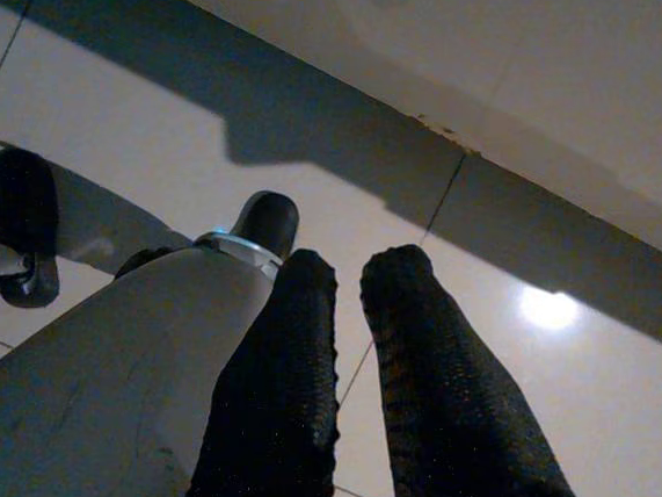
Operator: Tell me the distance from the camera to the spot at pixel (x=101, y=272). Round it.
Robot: approximately 59 centimeters
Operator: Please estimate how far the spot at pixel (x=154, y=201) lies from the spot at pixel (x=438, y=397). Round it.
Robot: approximately 58 centimeters
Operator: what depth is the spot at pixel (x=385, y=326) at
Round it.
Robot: approximately 8 centimeters
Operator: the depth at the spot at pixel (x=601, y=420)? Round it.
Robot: approximately 65 centimeters
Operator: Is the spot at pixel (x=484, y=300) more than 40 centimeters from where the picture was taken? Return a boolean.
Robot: true
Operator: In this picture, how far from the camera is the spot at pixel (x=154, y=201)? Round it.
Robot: approximately 59 centimeters
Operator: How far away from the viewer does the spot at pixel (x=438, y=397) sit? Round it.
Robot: approximately 6 centimeters
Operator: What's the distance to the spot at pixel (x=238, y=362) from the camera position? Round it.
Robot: approximately 7 centimeters
